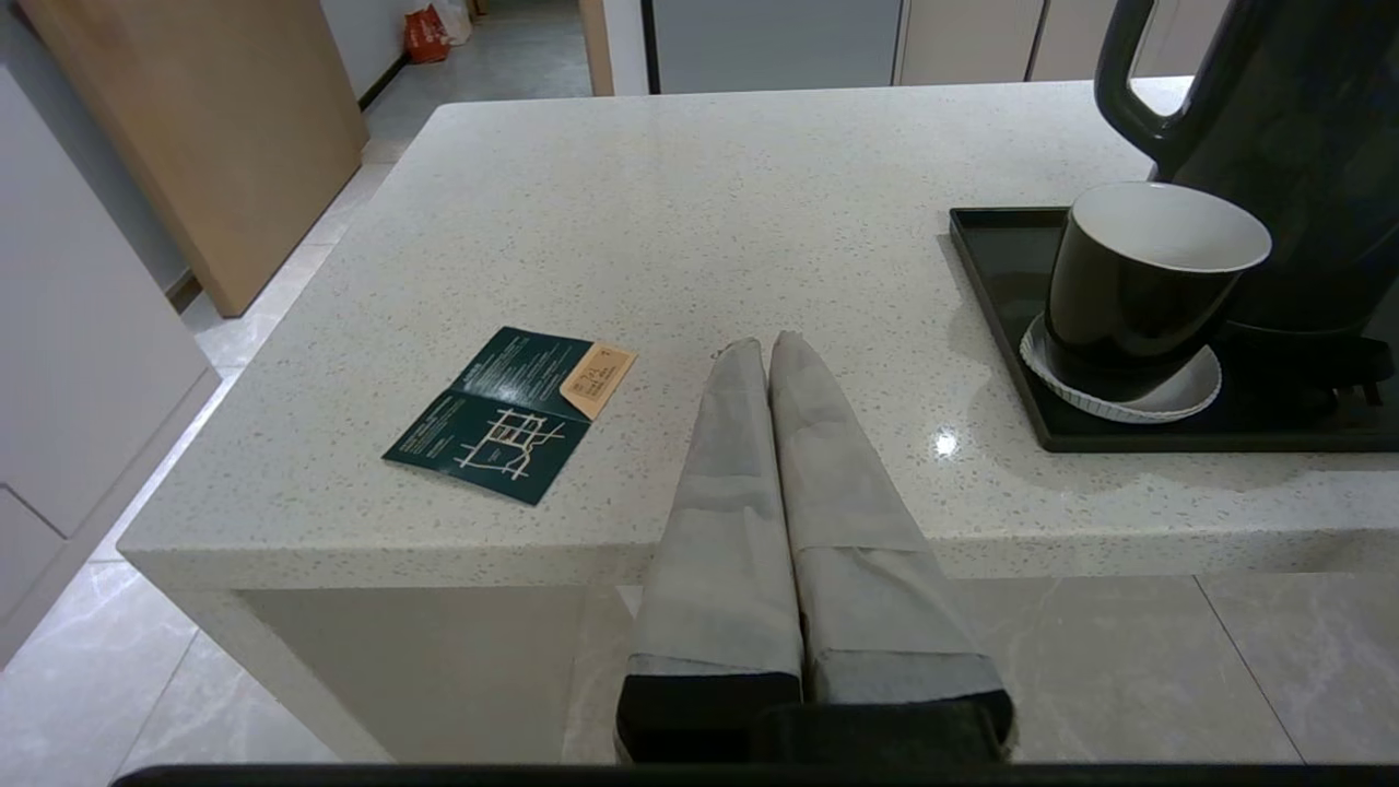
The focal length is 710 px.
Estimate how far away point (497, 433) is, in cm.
40.1
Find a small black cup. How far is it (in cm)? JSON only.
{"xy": [1163, 244], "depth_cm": 36.7}
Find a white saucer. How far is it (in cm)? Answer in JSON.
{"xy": [1187, 391], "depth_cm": 38.3}
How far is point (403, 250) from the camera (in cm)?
55.1
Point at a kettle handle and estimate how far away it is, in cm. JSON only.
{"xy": [1139, 124], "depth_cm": 42.6}
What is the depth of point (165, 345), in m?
1.590
